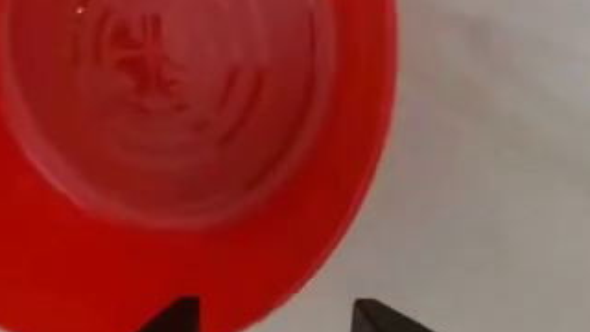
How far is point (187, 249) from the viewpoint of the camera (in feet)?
0.498

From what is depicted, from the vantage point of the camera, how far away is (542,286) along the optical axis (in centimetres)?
14.4

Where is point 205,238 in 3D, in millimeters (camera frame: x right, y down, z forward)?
(-23, 19, 153)

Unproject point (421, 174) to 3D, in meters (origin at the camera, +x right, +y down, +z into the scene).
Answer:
(0.029, 0.002, 0.144)

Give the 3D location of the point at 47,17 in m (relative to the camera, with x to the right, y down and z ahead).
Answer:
(-0.064, -0.039, 0.154)

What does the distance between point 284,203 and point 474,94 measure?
4.9 centimetres

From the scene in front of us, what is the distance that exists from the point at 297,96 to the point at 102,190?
0.060m

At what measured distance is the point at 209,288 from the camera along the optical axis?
5.47 inches

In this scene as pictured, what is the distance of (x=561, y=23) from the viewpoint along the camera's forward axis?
0.132 meters

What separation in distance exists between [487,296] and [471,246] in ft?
0.043

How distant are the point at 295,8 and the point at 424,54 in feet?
0.101

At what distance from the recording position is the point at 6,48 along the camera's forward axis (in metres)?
0.156

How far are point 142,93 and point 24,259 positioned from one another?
5.2cm

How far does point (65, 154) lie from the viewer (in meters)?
0.160

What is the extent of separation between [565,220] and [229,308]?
7.7 cm

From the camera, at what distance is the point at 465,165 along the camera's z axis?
142 millimetres

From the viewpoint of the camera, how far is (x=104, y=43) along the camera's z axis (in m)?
0.153

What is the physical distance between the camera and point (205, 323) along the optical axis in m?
0.129
